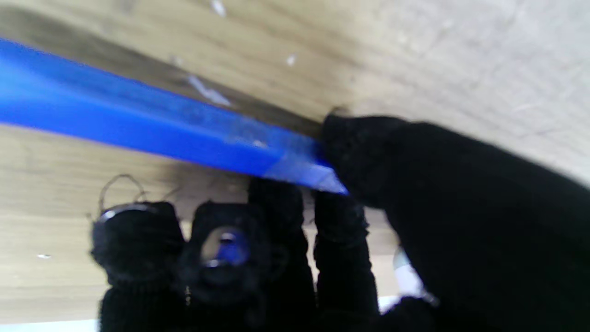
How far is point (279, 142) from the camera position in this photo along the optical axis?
0.063m

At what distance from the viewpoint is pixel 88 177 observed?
2.96 inches

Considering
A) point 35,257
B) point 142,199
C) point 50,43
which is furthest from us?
point 35,257

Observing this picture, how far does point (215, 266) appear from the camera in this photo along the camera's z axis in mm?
73

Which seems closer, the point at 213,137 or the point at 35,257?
the point at 213,137

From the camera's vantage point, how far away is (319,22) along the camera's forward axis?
0.045 metres

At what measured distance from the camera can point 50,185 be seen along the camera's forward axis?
7.6 centimetres

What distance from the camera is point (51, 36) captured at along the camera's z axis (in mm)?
42

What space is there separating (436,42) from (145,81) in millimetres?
59

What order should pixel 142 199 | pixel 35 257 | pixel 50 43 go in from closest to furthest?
pixel 50 43 < pixel 142 199 < pixel 35 257

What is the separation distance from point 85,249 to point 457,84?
0.163 meters

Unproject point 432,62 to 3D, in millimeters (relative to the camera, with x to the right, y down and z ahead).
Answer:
(31, -23, 54)

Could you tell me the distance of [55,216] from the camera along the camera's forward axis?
0.092 meters

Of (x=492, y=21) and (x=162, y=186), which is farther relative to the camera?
(x=162, y=186)

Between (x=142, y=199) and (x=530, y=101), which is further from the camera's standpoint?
(x=142, y=199)

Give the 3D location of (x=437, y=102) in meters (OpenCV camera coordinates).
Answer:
(0.039, -0.017, 0.065)

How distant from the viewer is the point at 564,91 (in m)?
0.066

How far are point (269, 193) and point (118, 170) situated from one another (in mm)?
50

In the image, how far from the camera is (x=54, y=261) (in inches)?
5.07

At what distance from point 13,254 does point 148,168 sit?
0.102 meters

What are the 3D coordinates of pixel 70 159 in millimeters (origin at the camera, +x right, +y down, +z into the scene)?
(-59, -3, 68)

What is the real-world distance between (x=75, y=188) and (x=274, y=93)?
0.235 feet
